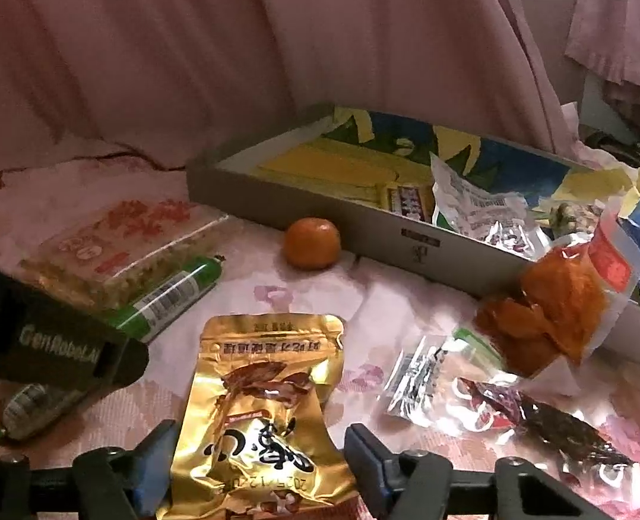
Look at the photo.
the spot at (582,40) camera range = 573 millimetres
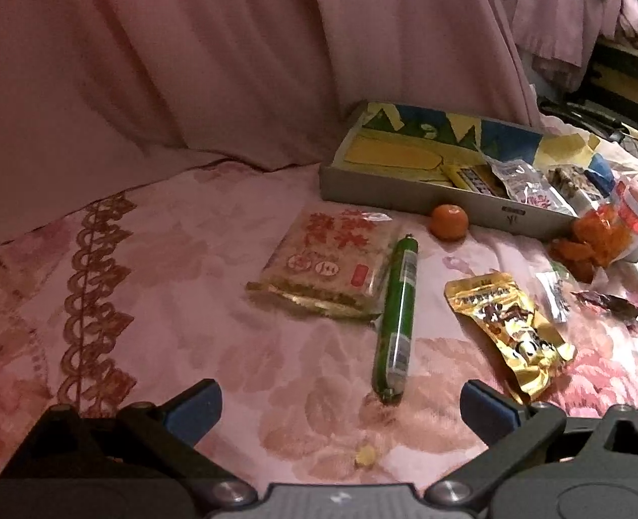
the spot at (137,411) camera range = 85 millimetres
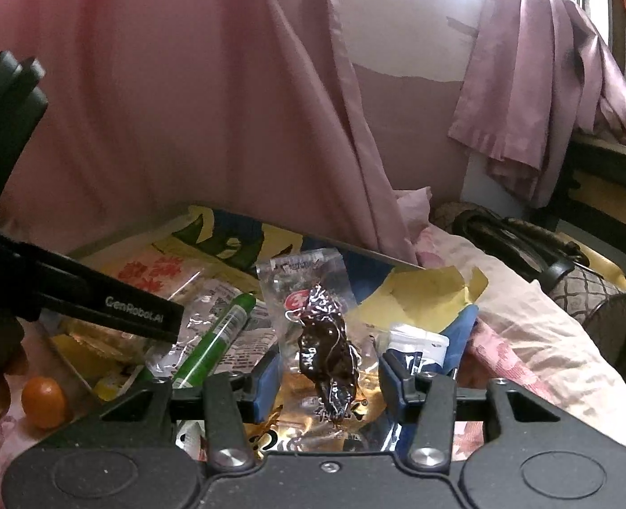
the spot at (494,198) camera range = 593 millimetres
